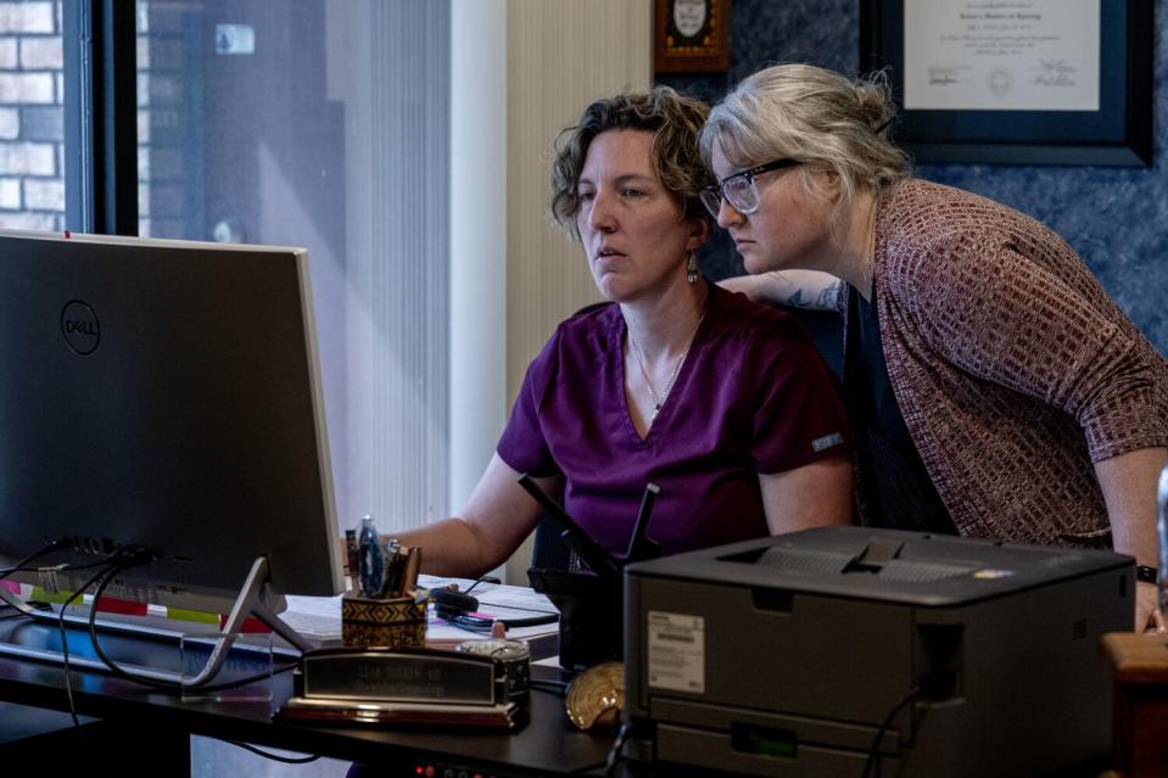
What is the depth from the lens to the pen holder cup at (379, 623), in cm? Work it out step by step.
Opposite edges: (340, 619), (427, 619)
Physical size parallel to the image plane ≈ 9.0 cm
Size in pixels = 427 - 340 = 87 px
Focal length ≈ 2690 px
Distance = focal length · physical size / size in pixels = 2690 · 9.0 / 87 = 278.3 cm
